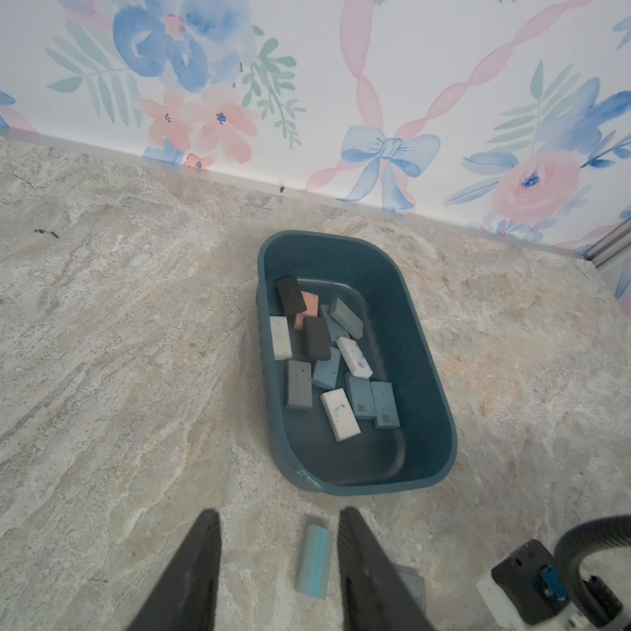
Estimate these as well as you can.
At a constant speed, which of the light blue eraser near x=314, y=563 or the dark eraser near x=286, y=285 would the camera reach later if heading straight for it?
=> The dark eraser
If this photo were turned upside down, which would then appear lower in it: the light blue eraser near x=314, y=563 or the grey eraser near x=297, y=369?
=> The grey eraser
